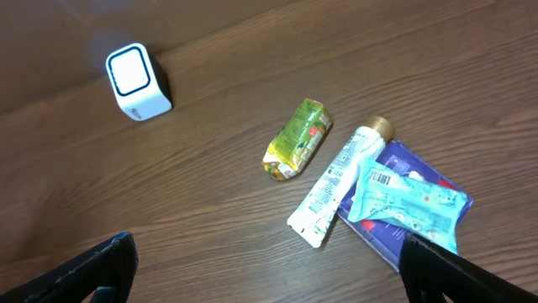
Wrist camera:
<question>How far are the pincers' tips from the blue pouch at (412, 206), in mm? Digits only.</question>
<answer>285</answer>
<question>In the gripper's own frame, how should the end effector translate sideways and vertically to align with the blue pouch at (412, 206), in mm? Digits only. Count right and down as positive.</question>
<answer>(171, 122)</answer>
